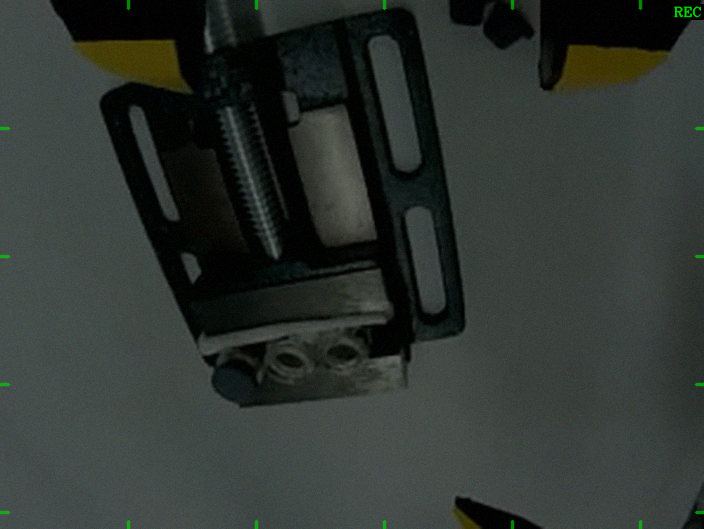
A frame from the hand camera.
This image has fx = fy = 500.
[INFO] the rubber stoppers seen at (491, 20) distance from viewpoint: 168 millimeters
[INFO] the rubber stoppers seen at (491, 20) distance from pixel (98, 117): 174 millimeters
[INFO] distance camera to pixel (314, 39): 165 millimeters
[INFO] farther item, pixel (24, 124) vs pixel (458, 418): pixel (458, 418)
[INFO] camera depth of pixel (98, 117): 207 millimeters
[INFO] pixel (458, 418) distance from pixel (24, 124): 286 millimeters
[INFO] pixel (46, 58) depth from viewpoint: 193 millimeters
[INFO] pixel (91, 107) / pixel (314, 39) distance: 114 millimeters
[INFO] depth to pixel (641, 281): 223 millimeters
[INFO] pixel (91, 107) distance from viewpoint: 204 millimeters
